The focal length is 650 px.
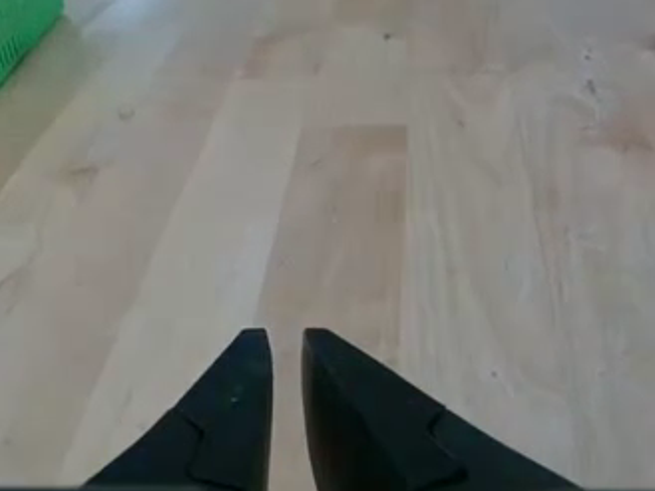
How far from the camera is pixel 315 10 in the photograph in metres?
0.41

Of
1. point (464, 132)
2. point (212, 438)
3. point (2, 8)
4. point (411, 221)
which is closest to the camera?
point (212, 438)

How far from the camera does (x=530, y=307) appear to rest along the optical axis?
0.21 m

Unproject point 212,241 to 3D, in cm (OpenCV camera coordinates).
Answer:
(-4.5, -0.2, 25.0)

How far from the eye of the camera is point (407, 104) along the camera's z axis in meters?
0.31

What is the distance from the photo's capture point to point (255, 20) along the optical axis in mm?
406

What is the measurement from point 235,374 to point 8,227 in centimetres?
22.4

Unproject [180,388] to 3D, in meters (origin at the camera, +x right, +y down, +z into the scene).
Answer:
(-0.046, 0.045, 0.198)

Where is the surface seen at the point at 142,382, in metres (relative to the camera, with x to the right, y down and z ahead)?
(-0.059, 0.044, 0.200)

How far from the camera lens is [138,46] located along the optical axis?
1.301 feet

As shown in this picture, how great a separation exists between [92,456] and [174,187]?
0.13 metres

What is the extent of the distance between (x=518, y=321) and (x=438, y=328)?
24 millimetres

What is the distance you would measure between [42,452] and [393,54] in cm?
26.5

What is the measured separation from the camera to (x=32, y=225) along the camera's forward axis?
10.48 inches

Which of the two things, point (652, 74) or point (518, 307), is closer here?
point (518, 307)

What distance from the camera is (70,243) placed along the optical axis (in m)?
0.26

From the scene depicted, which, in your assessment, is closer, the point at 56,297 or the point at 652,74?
the point at 56,297

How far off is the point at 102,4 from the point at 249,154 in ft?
0.83

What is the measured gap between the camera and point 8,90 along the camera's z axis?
369 millimetres

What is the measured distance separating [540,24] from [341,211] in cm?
18.0

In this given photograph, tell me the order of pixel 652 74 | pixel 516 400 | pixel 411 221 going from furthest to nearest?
pixel 652 74 > pixel 411 221 > pixel 516 400

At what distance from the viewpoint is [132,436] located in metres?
0.18

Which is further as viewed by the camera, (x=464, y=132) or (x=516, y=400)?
(x=464, y=132)
